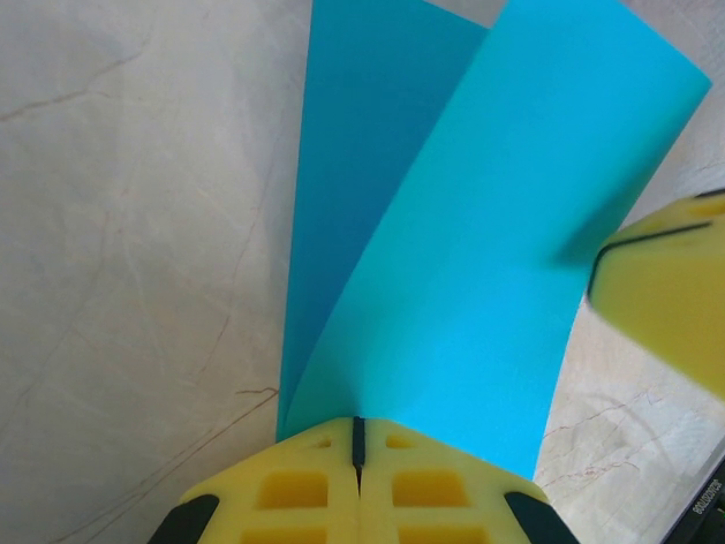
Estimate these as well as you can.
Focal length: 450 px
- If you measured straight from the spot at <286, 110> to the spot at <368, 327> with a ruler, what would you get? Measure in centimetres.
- 4.2cm
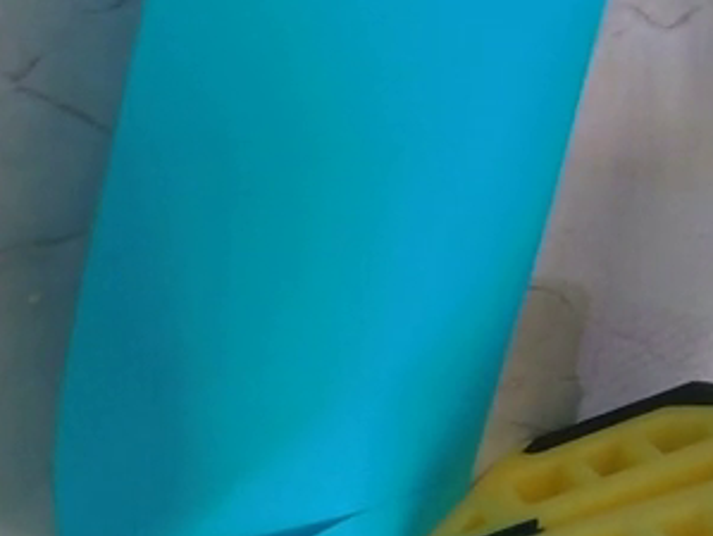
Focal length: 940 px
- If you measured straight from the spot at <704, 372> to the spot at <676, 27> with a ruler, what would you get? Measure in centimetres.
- 8.9cm
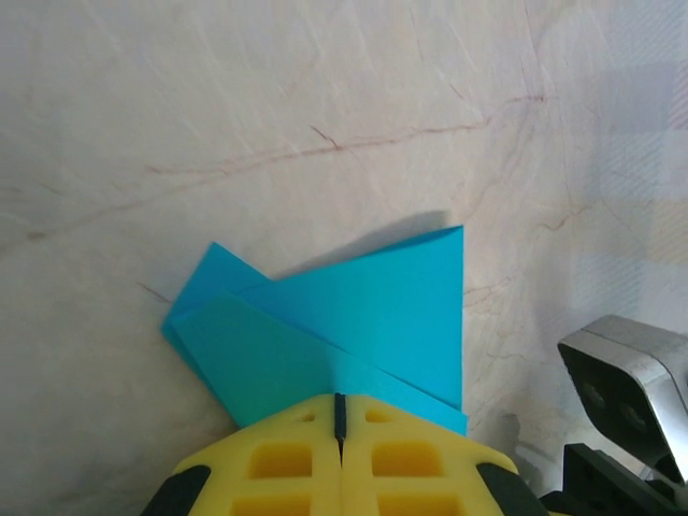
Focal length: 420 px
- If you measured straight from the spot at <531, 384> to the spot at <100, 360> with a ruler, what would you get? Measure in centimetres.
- 16.7cm
